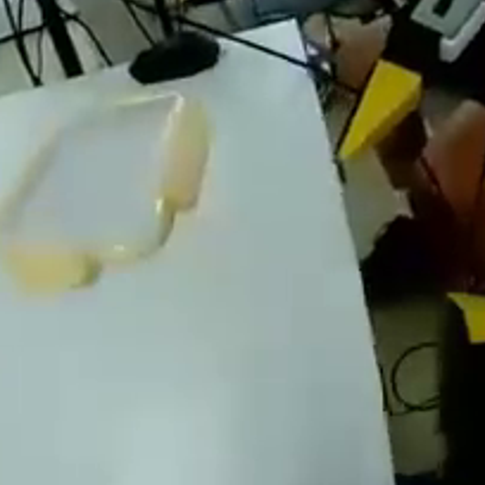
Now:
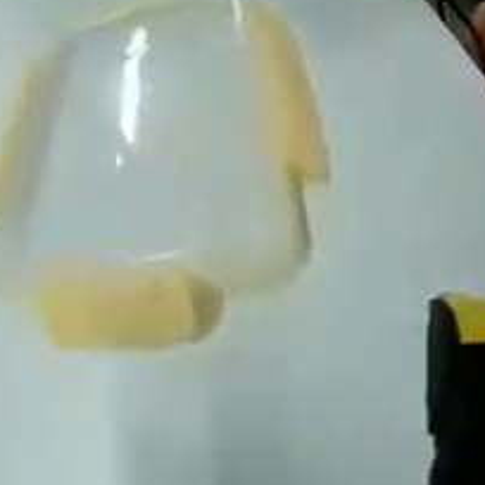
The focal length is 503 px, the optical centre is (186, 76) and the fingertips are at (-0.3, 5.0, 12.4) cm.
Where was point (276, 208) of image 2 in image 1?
[154, 222]
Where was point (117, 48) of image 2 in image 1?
[95, 132]
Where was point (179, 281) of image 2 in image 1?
[82, 257]
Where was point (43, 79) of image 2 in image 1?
[43, 152]
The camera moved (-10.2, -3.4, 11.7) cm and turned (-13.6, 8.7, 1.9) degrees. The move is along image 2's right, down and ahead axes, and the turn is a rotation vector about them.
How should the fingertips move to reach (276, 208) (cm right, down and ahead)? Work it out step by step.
Match in image 1: (154, 222)
Lens distortion: small
Without the rotation = (154, 222) rotated by (13.6, -8.7, -1.9) degrees = (81, 102)
Parallax in x = 81 - 276 = -195 px
Pixels from centre = 81 - 186 = -105 px
Depth = (focal length * move right - pixels from centre * move ahead) / parallax = (503 * (-10.2) - (-105) * 11.7) / (-195) = (-5130.6 - (-1228.5)) / (-195) = -3902.1 / (-195) = 20.0 cm
Right of the camera ~ 3.7 cm
Down from the camera ~ 5.4 cm
From the fingertips = (right, down, depth) - fingertips = (3.7, 5.4, 20.0) - (-0.3, 5.0, 12.4) = (4.0, 0.4, 7.6) cm
If I closed now, would that point be between the fingertips? no
